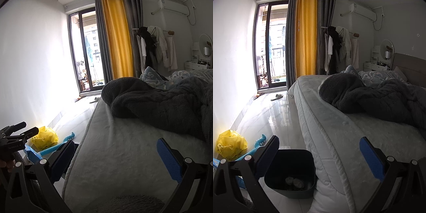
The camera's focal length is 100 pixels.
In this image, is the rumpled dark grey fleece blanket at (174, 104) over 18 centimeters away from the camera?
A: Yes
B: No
A

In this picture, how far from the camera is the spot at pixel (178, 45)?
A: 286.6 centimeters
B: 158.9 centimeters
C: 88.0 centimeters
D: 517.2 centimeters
B

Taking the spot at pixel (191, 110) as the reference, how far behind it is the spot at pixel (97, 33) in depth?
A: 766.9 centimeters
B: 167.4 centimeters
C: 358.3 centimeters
B

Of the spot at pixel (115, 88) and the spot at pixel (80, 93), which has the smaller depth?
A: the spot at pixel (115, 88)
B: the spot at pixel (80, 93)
A

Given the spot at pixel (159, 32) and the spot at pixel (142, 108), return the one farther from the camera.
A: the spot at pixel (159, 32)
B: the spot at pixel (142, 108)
A

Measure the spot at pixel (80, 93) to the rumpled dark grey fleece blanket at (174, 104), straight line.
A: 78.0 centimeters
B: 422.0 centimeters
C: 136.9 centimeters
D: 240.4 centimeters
D

